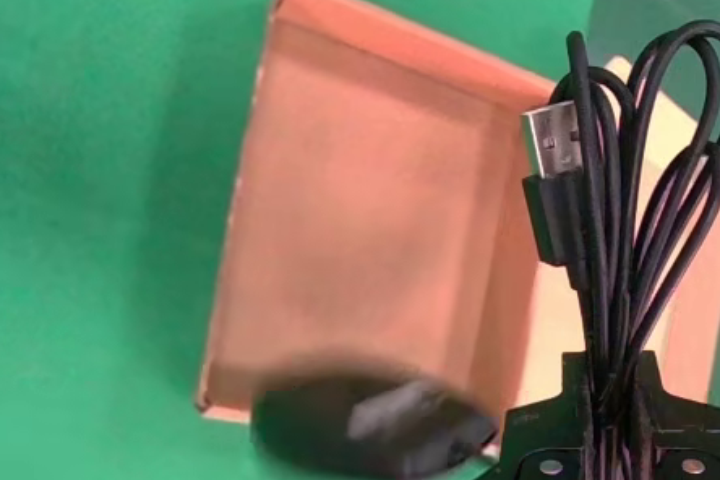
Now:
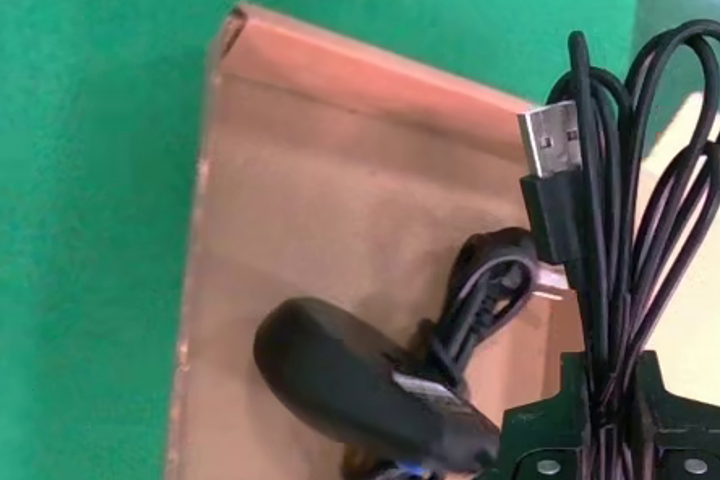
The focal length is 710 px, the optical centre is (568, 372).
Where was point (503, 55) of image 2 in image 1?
[477, 20]
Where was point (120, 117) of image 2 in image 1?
[212, 43]
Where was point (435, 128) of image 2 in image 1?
[421, 68]
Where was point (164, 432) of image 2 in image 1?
[222, 246]
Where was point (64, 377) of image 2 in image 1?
[165, 201]
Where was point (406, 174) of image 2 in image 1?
[397, 98]
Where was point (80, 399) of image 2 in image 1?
[173, 217]
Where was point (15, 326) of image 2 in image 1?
[140, 165]
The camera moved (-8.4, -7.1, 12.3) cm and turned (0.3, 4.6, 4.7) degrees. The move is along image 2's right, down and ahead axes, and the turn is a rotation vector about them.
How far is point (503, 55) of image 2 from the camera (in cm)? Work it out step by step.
Match in image 1: (477, 20)
Lens distortion: small
Corrected for the turn = (477, 20) rotated by (-0.3, -4.6, -4.7) degrees = (390, 30)
Shift in x = 390 - 503 = -113 px
Pixels from centre = 390 - 568 = -178 px
Depth = (focal length · move right - pixels from centre · move ahead) / shift = (710 · (-8.4) - (-178) · 12.3) / (-113) = (-5964 - (-2189.4)) / (-113) = -3774.6 / (-113) = 33.4 cm
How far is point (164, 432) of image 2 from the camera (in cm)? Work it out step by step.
Match in image 1: (222, 246)
Lens distortion: small
Corrected for the turn = (222, 246) rotated by (-0.3, -4.6, -4.7) degrees = (139, 277)
Shift in y = 277 - 432 = -155 px
Pixels from centre = 277 - 372 = -95 px
Depth = (focal length · move down - pixels from centre · move ahead) / shift = (710 · (-7.1) - (-95) · 12.3) / (-155) = (-5041 - (-1168.5)) / (-155) = -3872.5 / (-155) = 25.0 cm
